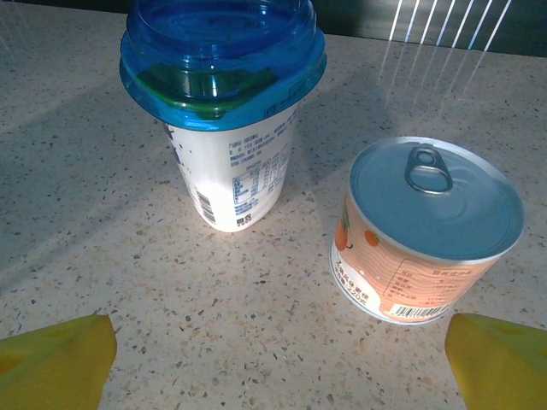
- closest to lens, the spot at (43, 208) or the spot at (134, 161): spot at (43, 208)
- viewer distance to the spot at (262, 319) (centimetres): 17.1
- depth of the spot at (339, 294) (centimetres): 18.1
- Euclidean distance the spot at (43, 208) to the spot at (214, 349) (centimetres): 14.9
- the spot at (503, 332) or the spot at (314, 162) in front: spot at (503, 332)
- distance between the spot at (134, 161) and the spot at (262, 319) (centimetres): 15.3
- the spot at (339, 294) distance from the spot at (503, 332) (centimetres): 10.8
